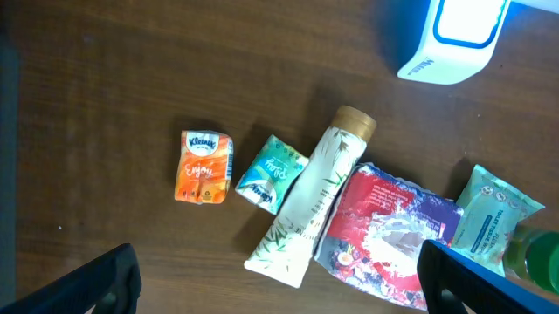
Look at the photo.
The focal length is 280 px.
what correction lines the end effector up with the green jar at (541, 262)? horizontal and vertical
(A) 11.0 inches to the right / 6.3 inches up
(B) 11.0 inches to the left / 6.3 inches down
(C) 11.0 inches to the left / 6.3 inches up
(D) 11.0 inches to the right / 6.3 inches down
(D)
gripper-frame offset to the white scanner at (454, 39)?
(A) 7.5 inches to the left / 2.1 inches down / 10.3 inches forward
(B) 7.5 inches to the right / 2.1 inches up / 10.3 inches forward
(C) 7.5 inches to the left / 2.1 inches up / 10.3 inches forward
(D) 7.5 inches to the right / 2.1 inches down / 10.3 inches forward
(B)
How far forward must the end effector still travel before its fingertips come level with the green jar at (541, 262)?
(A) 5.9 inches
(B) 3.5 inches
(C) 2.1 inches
(A)
